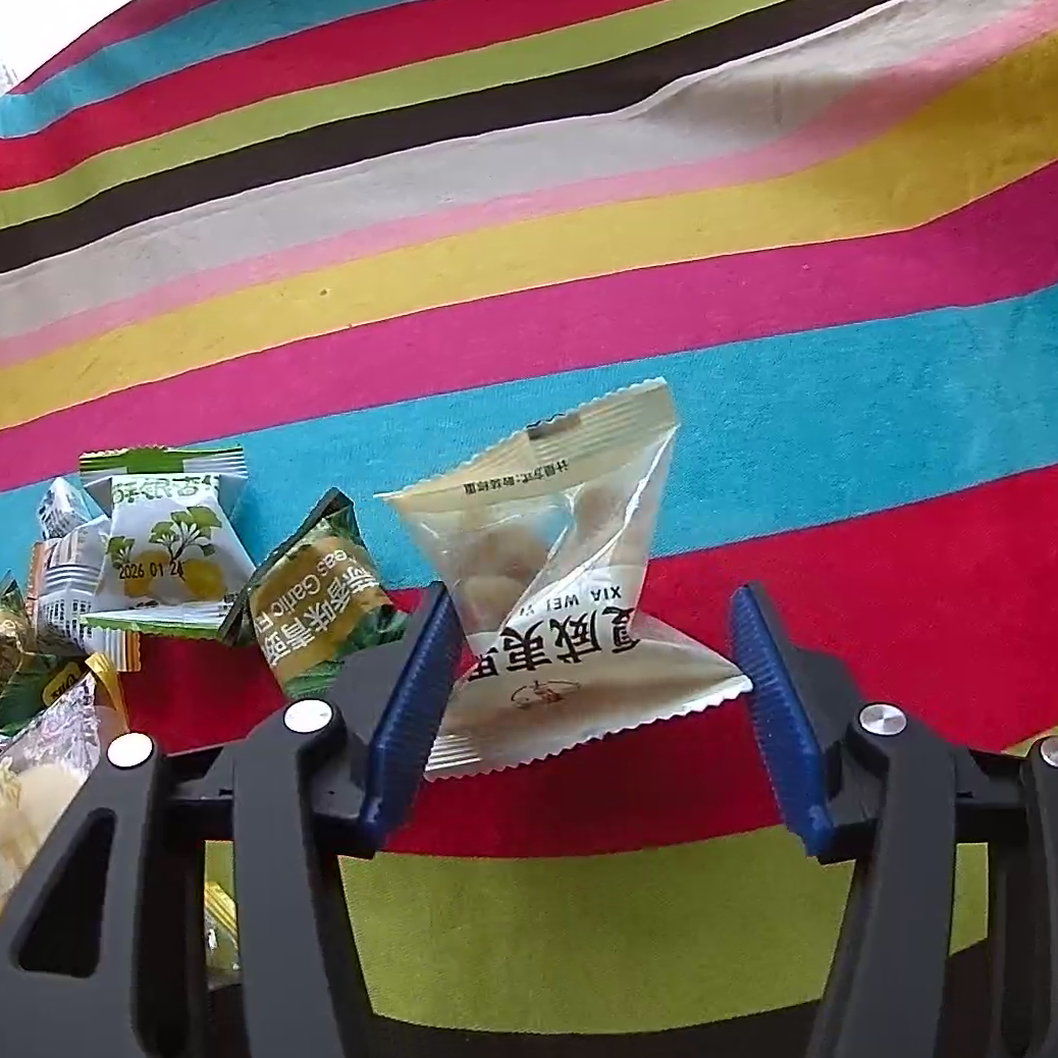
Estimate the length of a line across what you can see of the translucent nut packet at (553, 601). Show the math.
Real size ≈ 6.0 cm
Edge pixels: (508, 436), (592, 738)
Size in pixels = √((592 − 508)² + (738 − 436)²) = 313 px
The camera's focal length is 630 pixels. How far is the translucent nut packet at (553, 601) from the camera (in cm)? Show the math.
Depth = focal length × real size / size in pixels = 630 × 6.0 / 313 = 12.1 cm
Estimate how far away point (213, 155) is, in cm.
31.2
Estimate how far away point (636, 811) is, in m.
0.117
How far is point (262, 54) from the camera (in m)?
0.336
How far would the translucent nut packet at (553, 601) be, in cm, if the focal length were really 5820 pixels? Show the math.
Depth = focal length × real size / size in pixels = 5820 × 6.0 / 313 = 111.6 cm
